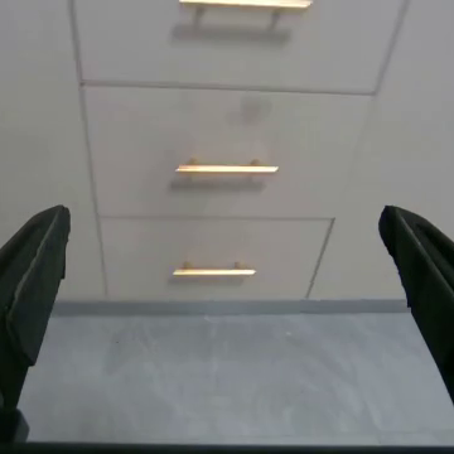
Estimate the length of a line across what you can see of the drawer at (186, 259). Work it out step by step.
Actual span ≈ 41.1 cm
Edge pixels: (105, 259), (317, 259)
Apparent span = 317 - 105 = 212 px
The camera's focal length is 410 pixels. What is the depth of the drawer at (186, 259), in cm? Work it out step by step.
Depth = focal length · actual span / apparent span = 410 · 41.1 / 212 = 79.5 cm
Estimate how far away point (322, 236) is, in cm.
77.5
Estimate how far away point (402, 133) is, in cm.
64.3
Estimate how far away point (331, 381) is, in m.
0.789
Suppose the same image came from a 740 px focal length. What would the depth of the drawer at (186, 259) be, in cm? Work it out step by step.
Depth = focal length · actual span / apparent span = 740 · 41.1 / 212 = 143.5 cm
